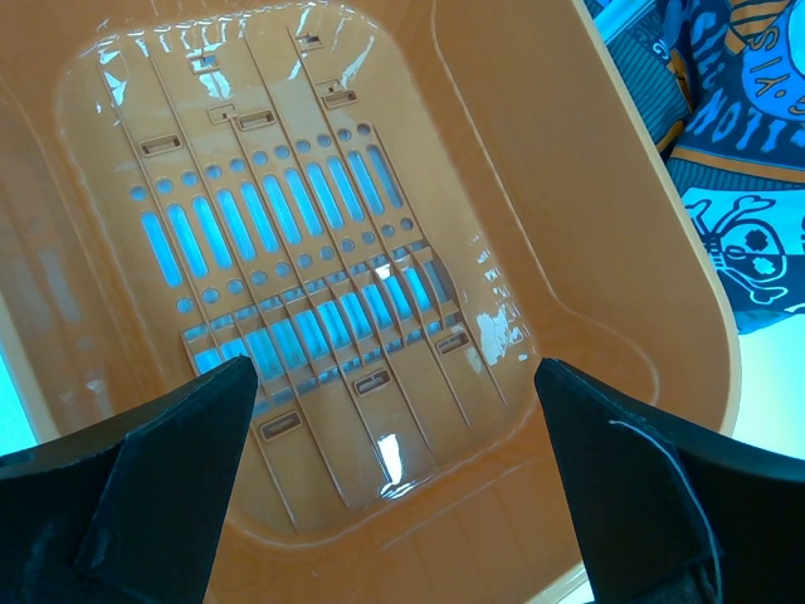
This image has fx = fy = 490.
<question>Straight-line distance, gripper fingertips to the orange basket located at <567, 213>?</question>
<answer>19.3 centimetres</answer>
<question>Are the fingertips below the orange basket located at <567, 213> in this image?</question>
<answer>yes</answer>
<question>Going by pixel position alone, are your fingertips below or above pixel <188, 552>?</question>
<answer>above</answer>
